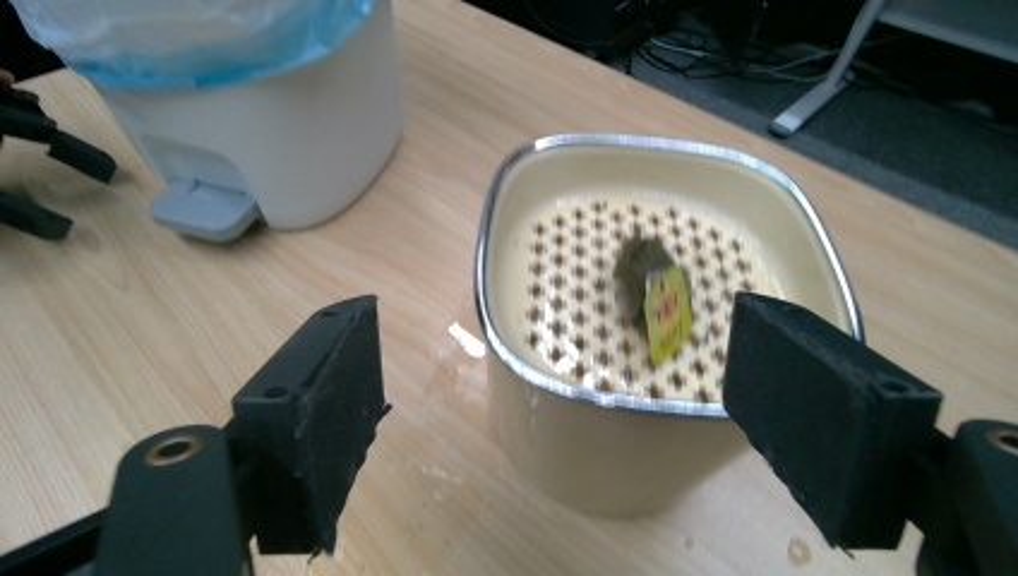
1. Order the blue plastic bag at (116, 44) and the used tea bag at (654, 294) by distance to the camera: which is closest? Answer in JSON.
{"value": "used tea bag"}
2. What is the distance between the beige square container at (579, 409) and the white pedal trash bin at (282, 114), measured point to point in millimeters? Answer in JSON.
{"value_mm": 254}
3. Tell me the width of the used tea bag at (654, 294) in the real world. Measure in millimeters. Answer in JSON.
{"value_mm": 28}
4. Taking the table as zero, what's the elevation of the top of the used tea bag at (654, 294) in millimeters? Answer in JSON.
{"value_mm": 132}
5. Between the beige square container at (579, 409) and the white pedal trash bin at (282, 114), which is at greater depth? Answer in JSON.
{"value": "white pedal trash bin"}
